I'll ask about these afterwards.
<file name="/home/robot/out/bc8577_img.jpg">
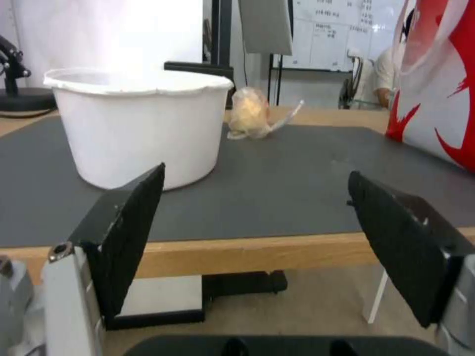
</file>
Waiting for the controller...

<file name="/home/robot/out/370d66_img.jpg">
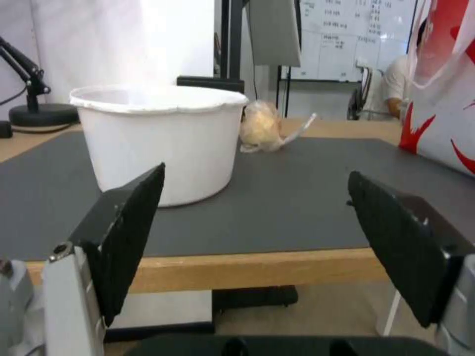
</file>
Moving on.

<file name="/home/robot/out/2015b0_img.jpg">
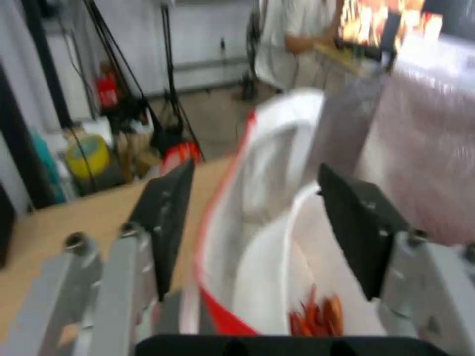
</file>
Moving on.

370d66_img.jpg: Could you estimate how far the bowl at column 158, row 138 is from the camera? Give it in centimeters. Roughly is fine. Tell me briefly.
25 centimetres.
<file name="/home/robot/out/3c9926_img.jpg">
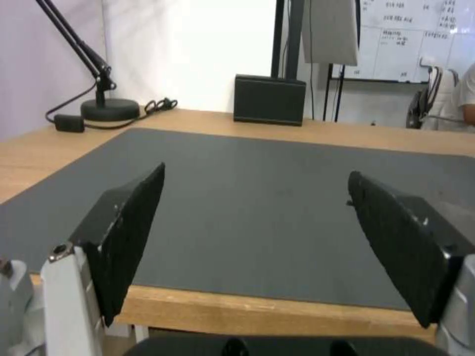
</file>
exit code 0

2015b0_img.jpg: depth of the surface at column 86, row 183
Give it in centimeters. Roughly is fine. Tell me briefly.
I'd estimate 80 centimetres.
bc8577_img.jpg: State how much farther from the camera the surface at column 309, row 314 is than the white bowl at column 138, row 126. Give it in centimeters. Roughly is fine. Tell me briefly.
By about 95 centimetres.
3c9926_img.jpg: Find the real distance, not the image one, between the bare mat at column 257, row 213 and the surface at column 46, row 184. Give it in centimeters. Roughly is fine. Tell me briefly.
It comes to 27 centimetres.
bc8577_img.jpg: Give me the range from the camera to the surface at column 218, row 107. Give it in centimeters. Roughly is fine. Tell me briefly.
Approximately 30 centimetres.
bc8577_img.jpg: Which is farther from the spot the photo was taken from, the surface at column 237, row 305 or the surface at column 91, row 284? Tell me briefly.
The more distant is the surface at column 237, row 305.
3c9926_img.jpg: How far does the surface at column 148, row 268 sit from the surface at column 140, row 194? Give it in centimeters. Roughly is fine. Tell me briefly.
Approximately 12 centimetres.
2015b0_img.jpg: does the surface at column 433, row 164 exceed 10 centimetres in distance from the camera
yes
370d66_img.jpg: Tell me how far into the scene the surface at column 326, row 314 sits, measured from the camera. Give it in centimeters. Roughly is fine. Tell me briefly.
123 centimetres from the camera.
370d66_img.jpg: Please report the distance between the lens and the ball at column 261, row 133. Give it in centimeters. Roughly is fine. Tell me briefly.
48 centimetres, roughly.
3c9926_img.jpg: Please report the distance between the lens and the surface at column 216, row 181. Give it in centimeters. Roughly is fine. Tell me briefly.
Maybe 36 centimetres.
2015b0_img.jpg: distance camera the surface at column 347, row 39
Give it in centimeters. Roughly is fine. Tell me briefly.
Depth: 120 centimetres.
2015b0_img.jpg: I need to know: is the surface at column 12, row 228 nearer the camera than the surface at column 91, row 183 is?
yes
